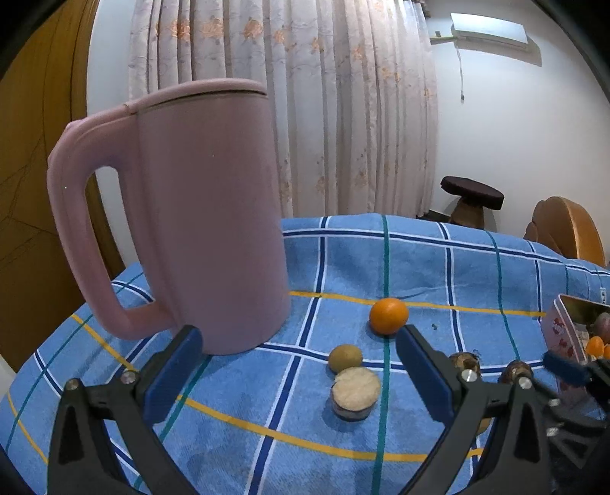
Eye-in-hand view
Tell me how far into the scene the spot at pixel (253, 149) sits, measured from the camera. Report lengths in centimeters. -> Maybe 13.9cm.
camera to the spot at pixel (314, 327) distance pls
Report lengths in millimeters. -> Estimated at 217mm.
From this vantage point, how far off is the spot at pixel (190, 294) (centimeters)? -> 15.6cm, roughly.
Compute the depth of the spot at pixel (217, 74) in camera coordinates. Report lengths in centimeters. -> 55.5cm.
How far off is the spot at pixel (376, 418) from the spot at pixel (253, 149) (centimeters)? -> roughly 20.5cm
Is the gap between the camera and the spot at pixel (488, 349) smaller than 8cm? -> No
